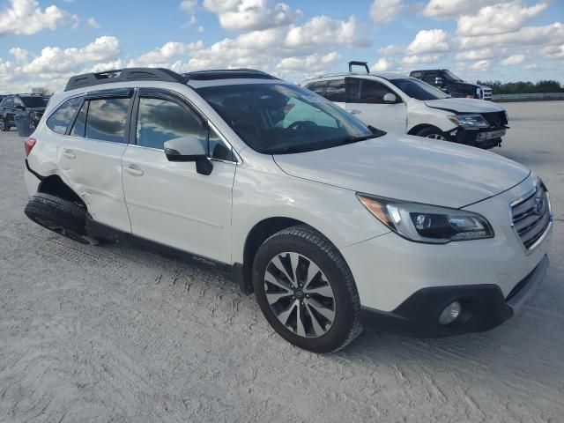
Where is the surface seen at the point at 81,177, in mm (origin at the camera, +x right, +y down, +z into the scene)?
(-1801, -305, 4426)

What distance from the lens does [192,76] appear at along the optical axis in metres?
3.98

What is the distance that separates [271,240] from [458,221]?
108 centimetres

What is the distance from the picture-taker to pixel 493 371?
2807mm

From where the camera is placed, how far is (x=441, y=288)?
250cm

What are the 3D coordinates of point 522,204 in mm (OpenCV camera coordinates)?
(1395, -38, 2861)

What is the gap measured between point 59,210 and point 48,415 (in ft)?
8.27

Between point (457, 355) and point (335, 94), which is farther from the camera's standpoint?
point (335, 94)

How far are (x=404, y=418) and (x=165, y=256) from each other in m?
2.19

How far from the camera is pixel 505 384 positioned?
8.81 feet

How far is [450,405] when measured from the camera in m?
2.53

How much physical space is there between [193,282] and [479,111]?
653cm

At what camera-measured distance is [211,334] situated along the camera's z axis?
332cm

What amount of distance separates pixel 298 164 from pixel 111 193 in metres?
1.89

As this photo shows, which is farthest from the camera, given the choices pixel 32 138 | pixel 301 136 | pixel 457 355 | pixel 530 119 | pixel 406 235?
pixel 530 119

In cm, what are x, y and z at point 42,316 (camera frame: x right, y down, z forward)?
(-176, 77, 362)

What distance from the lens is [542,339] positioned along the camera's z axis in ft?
10.1

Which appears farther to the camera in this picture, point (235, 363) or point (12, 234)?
point (12, 234)

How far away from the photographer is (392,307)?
2604 millimetres

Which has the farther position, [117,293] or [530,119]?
[530,119]

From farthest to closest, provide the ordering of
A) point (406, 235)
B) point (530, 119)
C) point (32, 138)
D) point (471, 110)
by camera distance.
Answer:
point (530, 119) > point (471, 110) > point (32, 138) > point (406, 235)

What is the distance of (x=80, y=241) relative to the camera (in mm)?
5129

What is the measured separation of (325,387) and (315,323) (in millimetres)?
371
